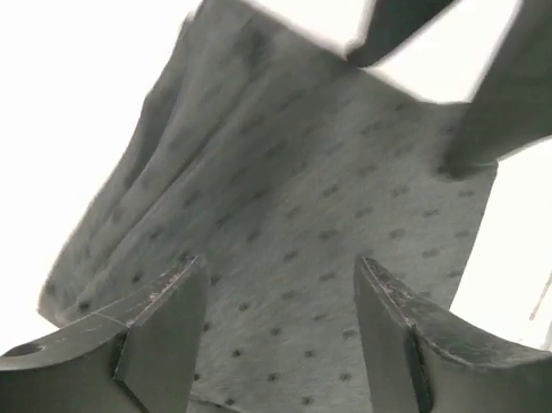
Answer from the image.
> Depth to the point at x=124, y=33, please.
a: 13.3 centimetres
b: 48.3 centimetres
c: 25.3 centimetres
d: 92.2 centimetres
c
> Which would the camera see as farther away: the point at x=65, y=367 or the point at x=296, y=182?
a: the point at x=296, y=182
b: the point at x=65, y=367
a
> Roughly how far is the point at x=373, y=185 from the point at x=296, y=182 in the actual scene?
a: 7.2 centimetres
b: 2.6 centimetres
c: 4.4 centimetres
c
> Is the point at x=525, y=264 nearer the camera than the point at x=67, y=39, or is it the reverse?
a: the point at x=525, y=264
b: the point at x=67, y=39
b
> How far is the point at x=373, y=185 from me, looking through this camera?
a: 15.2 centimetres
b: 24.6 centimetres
b
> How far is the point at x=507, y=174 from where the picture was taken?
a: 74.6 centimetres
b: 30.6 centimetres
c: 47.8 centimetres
b
